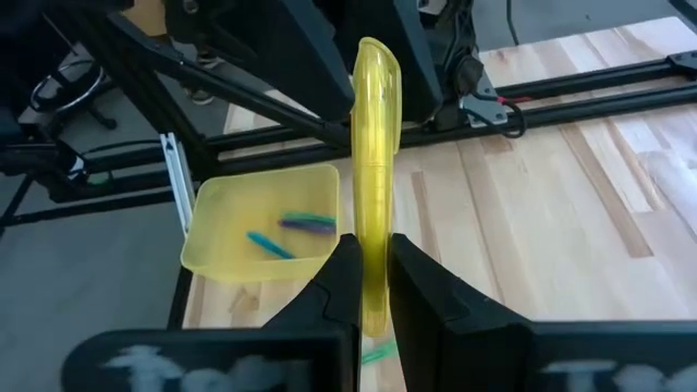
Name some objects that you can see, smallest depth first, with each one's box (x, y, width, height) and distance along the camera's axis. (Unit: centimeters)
1. purple pen: [279, 220, 56, 14], 46.6 cm
2. yellow plastic container: [181, 164, 160, 118], 46.7 cm
3. blue pen: [247, 231, 48, 28], 47.0 cm
4. green pen: [282, 211, 53, 14], 48.1 cm
5. black stool: [29, 60, 89, 70], 228.4 cm

